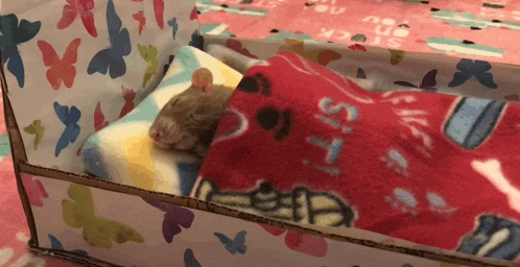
Compute the depth of the yellow and blue pillow in camera coordinates. Report lengths in centimetres. Tell me briefly.
Answer: 42.8 centimeters or so.
The surface at (86, 229) and the yellow and blue pillow near (134, 140): distance (centimetres)? Tell me briefly.
Answer: About 7.7 centimeters.
How much distance separates the camera from the surface at (473, 188) (centimetres)? Tell me briefly.
Answer: 37.0 centimeters from the camera.
Checking: how far is the surface at (457, 122) from the surface at (405, 215) (centimetres)? Tell me briefly.
Answer: Approximately 9.1 centimeters.
Where along the depth axis is the surface at (405, 215), counting from the camera (centimetres)? Answer in a sentence.
Answer: I'd say 35.8 centimeters.
Estimate the distance between the camera and the surface at (86, 229). Report lengths in centimetres. Answer in a sentence.
Answer: The surface at (86, 229) sits about 38.5 centimeters away.
